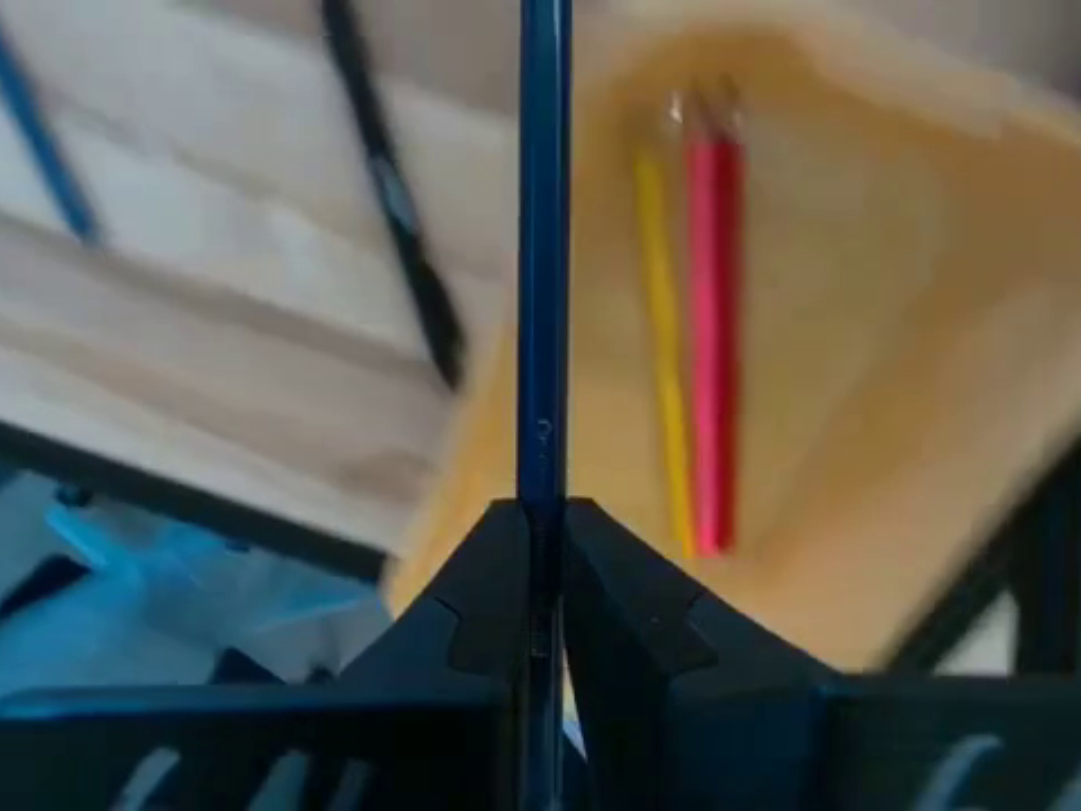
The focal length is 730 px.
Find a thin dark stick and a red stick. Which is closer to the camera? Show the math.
Thin dark stick: pixel (438, 318), depth ~ 26.5 cm
Red stick: pixel (715, 149), depth ~ 23.1 cm
Compare the depths: 23.1 < 26.5
Closer to the camera: red stick
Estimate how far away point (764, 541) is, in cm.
29.1
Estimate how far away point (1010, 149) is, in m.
0.20
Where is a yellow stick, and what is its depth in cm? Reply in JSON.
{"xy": [658, 273], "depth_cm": 25.1}
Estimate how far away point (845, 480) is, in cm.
26.6
